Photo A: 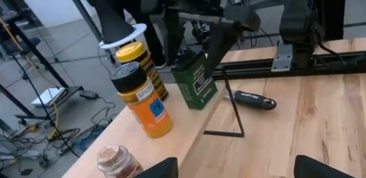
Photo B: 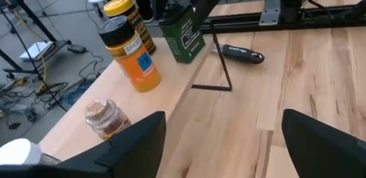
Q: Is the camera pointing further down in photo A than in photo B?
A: No.
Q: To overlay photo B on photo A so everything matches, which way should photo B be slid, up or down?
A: Down.
